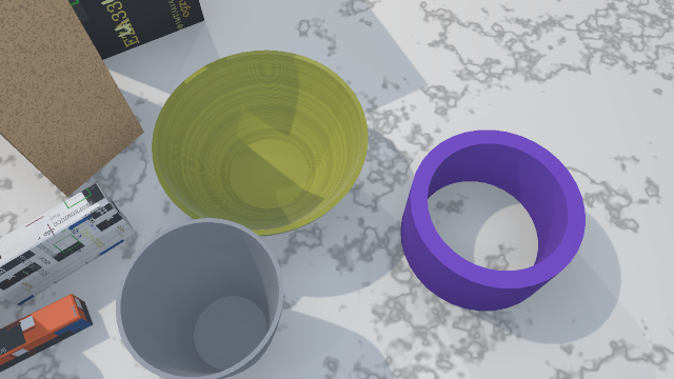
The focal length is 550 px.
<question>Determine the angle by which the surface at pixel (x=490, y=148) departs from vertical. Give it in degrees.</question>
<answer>1</answer>
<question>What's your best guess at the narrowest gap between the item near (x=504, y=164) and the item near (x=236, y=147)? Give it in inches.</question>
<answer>1.1</answer>
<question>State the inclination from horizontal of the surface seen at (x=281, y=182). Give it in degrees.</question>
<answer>0</answer>
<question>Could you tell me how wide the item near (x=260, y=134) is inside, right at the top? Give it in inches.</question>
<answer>4.6</answer>
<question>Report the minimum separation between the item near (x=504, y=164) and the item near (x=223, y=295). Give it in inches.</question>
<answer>3.1</answer>
